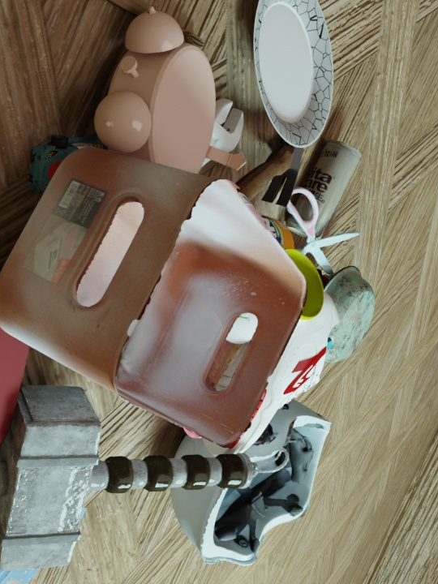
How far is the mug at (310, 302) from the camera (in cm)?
83.7
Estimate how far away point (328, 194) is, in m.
1.019
